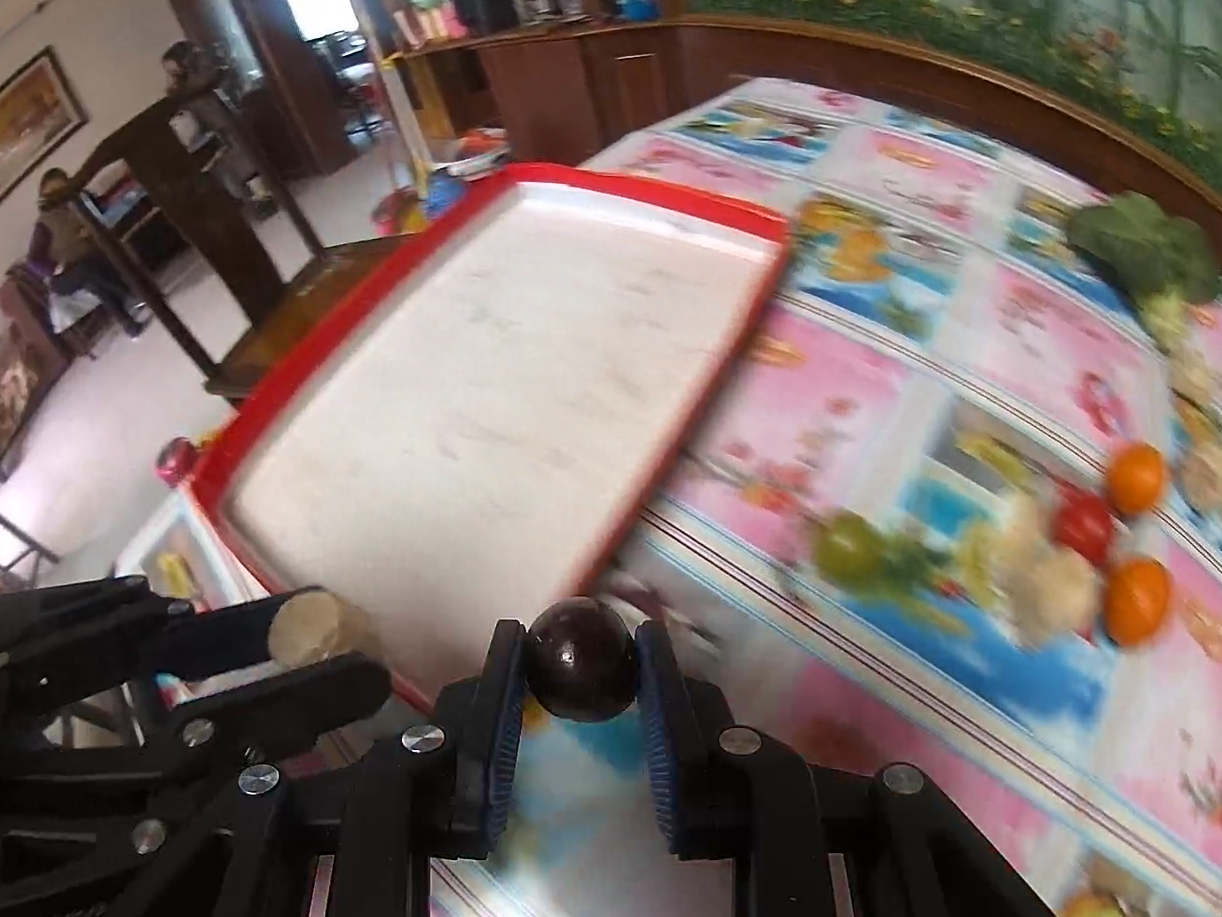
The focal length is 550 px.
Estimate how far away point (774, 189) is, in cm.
32.2
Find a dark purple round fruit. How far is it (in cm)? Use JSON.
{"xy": [581, 670], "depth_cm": 10.6}
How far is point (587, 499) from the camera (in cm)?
21.1
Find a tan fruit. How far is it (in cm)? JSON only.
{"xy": [313, 626], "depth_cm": 12.7}
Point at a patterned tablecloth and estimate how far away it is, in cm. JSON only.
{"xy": [890, 399], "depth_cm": 21.1}
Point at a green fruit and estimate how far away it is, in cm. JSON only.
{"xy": [846, 546], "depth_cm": 18.1}
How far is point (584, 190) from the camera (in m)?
0.313
